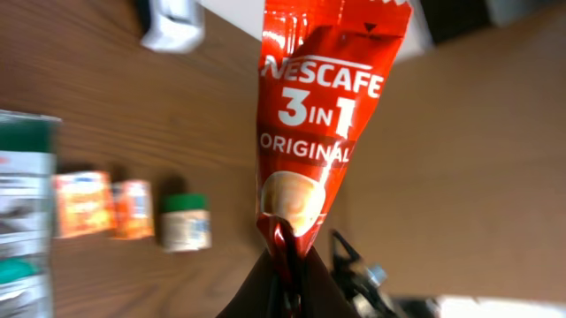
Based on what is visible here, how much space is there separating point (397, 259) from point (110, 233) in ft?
3.039

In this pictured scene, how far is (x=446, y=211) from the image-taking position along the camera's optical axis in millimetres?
938

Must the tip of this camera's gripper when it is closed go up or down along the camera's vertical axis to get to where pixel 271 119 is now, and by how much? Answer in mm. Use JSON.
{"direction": "up", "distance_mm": 44}

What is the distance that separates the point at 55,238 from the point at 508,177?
42.36 inches

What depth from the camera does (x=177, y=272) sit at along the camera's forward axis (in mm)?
459

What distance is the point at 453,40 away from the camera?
94.1 cm

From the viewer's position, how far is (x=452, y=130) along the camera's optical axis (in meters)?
0.935

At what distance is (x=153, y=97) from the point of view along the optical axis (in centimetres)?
47.8

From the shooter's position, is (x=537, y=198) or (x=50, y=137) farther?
(x=537, y=198)

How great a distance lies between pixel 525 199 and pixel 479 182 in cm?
12.2

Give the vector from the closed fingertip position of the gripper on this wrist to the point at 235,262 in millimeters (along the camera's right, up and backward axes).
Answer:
(-99, -171, -474)

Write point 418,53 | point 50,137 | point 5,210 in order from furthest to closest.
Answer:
point 418,53, point 50,137, point 5,210

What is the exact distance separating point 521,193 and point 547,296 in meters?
0.291

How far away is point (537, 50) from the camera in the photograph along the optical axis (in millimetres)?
825

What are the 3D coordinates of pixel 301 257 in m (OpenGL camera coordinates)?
(0.004, -0.026, -0.076)

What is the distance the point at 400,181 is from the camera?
3.332 ft

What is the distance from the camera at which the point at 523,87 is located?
84.0cm

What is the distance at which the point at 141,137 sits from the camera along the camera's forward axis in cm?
44.7

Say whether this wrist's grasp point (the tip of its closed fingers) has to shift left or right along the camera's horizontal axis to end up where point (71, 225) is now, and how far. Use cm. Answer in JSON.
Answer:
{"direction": "left", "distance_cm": 24.5}

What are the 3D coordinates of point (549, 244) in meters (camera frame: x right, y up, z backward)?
(0.748, -0.241, -0.807)

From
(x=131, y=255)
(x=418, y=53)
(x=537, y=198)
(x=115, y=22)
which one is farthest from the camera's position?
(x=418, y=53)

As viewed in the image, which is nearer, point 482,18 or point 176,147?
point 176,147

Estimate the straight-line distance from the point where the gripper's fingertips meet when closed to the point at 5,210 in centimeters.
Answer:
34.5

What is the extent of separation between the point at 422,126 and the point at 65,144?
3.211 feet

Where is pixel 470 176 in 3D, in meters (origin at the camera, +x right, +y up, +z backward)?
(0.585, -0.053, -0.906)

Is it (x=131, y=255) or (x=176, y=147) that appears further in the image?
(x=176, y=147)

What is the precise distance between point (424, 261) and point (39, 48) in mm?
1103
